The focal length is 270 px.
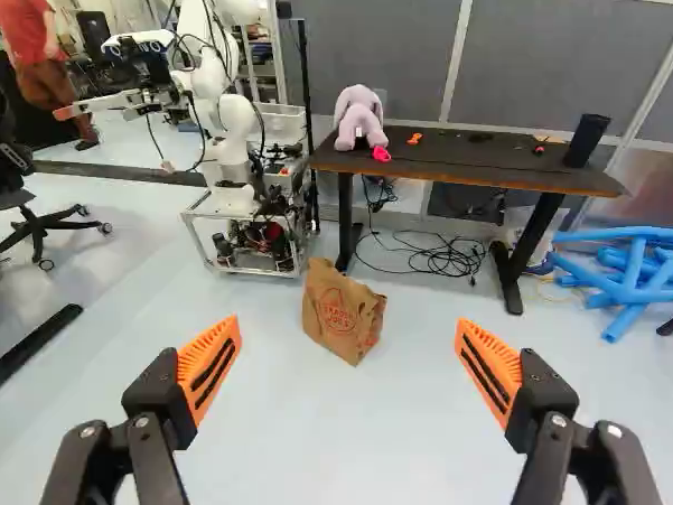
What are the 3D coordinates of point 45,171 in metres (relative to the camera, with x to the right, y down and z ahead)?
(-2.880, -0.795, 2.730)

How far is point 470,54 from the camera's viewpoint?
123.1cm

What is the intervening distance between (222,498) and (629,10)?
7.427 feet

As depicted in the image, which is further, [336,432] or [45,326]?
[45,326]

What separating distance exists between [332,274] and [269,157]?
2.390 feet

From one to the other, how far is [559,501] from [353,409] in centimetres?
96.8

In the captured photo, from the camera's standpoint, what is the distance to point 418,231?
178.6 centimetres

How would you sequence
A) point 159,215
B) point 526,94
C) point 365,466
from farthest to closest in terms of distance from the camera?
point 159,215 → point 526,94 → point 365,466

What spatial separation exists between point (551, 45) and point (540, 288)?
3.642 ft

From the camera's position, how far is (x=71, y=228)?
1.733 metres

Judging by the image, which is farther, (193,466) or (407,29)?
(407,29)

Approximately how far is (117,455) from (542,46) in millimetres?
1716

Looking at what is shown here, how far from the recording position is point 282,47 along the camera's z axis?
1.301 metres

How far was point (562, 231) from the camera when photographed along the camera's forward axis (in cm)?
154.9

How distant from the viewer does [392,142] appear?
46.87 inches

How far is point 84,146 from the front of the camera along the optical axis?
324.7 centimetres

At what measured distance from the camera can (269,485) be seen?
74.9cm

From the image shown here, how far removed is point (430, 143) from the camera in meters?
1.184

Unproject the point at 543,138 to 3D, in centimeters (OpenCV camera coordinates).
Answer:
(100.4, -55.3, 127.0)

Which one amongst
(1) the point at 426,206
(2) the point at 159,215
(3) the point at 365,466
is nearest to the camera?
(3) the point at 365,466

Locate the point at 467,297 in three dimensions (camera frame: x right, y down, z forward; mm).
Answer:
(664, 228, 1314)

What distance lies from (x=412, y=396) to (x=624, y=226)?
5.415 feet

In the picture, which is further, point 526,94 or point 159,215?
point 159,215
